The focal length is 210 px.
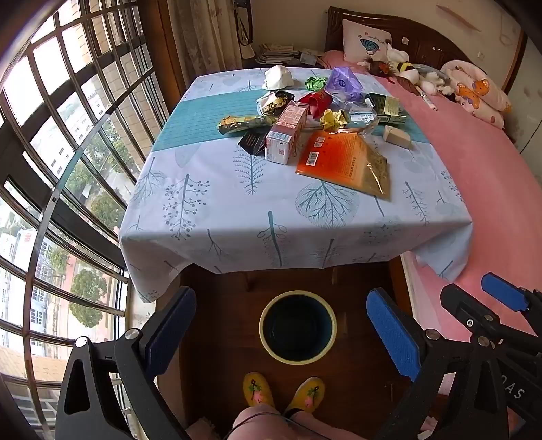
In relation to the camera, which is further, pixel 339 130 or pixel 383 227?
pixel 339 130

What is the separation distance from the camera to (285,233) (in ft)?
0.97

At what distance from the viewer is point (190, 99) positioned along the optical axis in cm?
52.3

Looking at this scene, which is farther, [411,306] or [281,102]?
[411,306]

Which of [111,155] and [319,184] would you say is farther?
[111,155]

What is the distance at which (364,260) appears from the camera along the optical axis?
16.22 inches

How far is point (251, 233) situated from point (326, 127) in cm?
24.5

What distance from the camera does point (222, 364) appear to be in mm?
737

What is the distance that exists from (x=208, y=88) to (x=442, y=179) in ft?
2.28

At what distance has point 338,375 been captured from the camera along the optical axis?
0.68m

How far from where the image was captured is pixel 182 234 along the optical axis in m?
0.30

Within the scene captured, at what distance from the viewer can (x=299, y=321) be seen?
80.7 cm

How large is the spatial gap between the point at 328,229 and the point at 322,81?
427mm

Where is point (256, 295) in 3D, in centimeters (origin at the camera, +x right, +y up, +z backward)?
(-6.5, -33.6, -89.4)

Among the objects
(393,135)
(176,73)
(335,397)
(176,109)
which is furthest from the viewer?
(176,73)

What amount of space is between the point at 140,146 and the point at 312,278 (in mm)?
966

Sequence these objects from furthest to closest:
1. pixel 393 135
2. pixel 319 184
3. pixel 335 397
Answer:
pixel 335 397 > pixel 393 135 > pixel 319 184

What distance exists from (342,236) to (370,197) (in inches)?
3.18

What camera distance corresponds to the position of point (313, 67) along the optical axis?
110.0 centimetres

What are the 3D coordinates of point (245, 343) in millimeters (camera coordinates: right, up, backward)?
(-113, -525, -787)

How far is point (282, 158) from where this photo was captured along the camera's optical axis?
343mm

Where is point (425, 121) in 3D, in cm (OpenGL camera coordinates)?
(69.8, 46.7, -69.6)

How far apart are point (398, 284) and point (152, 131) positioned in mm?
1246
